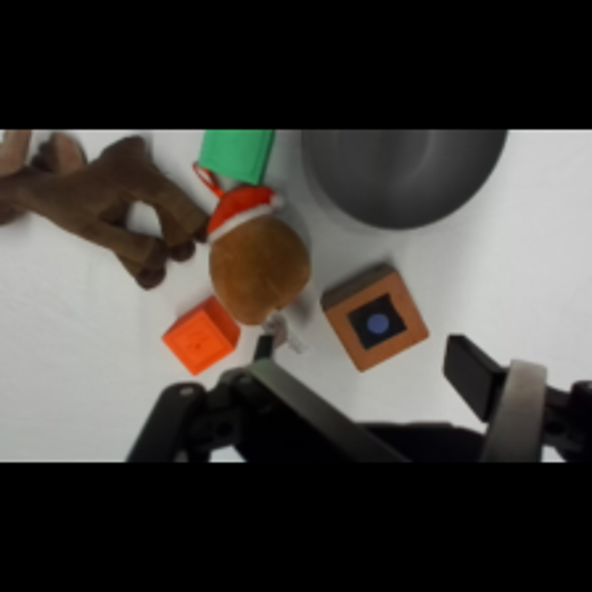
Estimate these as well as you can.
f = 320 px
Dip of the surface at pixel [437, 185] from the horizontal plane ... 58 degrees
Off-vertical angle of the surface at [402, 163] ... 88 degrees
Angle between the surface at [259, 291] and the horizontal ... 10 degrees
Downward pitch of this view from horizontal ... 74 degrees
